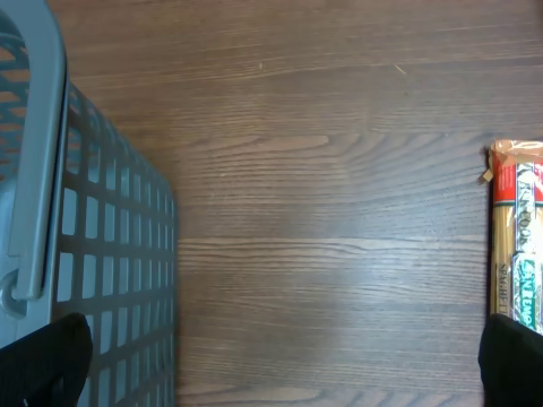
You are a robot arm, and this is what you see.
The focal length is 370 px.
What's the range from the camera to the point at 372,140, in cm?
approximately 43.4 centimeters
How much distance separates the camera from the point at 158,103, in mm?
approximately 484 millimeters
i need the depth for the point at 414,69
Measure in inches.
approximately 17.4 inches
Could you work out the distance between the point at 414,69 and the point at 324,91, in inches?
approximately 4.4 inches
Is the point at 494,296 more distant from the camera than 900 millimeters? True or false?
false
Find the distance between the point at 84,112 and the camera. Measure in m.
approximately 0.235 meters
